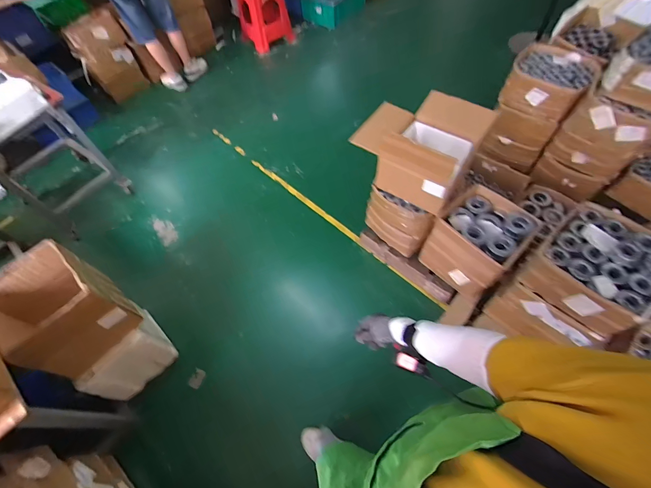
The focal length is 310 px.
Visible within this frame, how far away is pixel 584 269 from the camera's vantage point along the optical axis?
1.064 m

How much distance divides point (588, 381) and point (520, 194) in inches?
71.98

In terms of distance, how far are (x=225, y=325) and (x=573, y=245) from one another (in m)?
1.881

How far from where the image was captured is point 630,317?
0.978 metres

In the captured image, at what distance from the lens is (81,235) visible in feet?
5.991

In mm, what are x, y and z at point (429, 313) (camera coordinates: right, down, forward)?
(537, 356, 1620)

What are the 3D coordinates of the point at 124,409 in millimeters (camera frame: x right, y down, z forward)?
(-880, 724, 1375)

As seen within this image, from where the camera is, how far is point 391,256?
66.89 inches

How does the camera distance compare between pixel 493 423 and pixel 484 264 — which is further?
pixel 484 264

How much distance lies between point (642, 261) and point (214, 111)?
8.725 ft

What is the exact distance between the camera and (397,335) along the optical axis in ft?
2.062

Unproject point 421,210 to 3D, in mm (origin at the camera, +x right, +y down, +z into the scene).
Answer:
(417, -147, 1369)

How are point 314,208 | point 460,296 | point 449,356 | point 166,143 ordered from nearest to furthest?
1. point 449,356
2. point 460,296
3. point 314,208
4. point 166,143

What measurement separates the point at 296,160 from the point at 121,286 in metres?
1.297

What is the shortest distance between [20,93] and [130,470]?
1.680 m

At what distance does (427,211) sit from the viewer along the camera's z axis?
1357mm

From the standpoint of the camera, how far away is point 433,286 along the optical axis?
1.612 metres

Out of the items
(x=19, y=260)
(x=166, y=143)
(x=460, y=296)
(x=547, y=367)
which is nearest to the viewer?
(x=547, y=367)

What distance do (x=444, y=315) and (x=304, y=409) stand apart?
1.307 metres

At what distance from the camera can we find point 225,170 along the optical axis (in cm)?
224.3

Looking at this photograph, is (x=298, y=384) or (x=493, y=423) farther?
(x=298, y=384)

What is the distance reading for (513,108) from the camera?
1.769m

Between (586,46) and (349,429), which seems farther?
(349,429)
